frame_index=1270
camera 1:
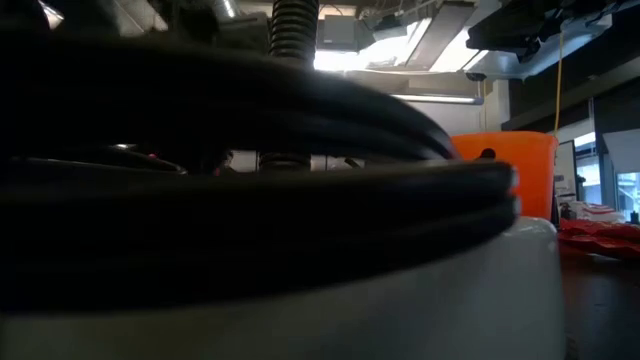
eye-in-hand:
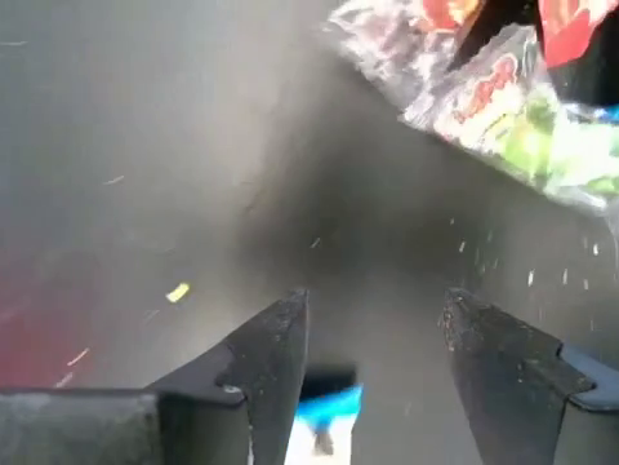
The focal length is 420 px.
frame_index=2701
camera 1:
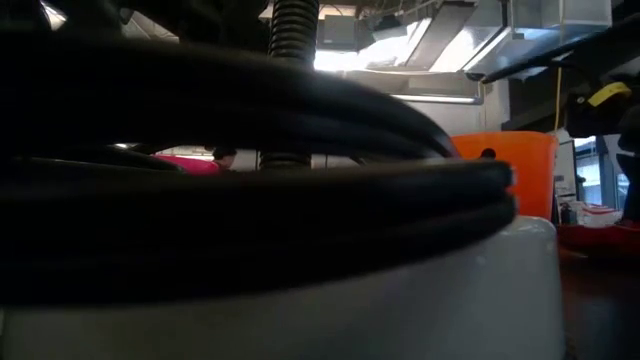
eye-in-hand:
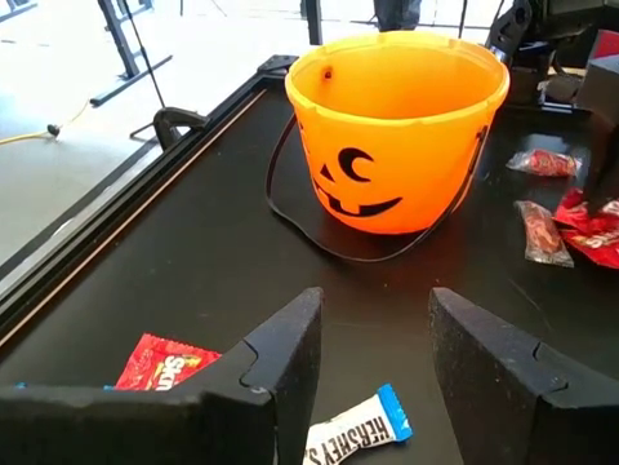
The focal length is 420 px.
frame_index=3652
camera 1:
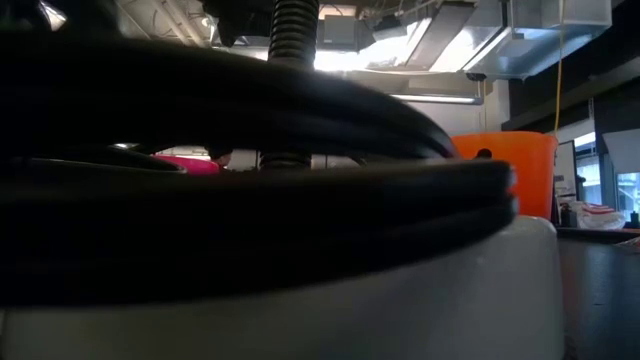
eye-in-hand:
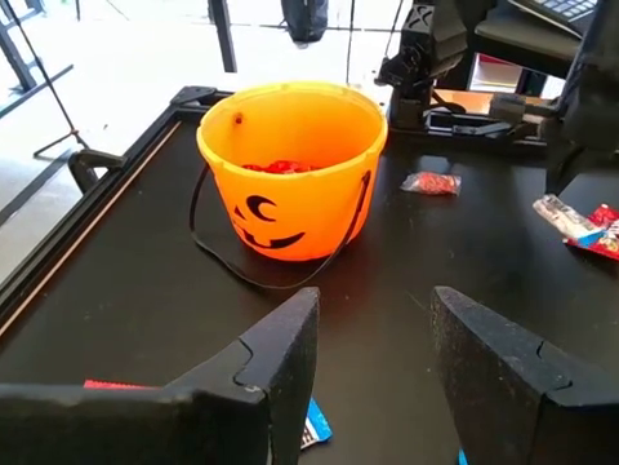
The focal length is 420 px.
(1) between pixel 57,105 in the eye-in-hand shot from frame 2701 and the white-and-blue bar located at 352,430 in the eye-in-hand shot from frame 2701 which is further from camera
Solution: pixel 57,105 in the eye-in-hand shot from frame 2701
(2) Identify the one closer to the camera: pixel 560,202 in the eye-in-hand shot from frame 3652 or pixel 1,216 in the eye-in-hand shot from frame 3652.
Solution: pixel 560,202 in the eye-in-hand shot from frame 3652
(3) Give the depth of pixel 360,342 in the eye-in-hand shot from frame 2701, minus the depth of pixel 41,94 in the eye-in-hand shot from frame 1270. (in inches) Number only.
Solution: 7.6
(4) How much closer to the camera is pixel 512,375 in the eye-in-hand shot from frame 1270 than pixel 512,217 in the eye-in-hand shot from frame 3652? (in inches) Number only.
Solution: 16.5
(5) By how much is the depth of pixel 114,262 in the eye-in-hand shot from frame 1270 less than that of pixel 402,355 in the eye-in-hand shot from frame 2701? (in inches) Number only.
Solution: 6.7
